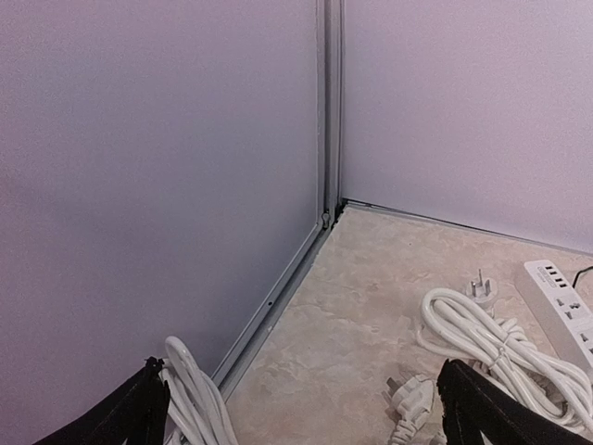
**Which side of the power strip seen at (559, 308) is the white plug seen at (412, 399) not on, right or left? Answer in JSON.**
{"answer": "right"}

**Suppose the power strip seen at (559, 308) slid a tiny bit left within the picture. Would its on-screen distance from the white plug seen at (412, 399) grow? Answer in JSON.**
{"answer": "no"}

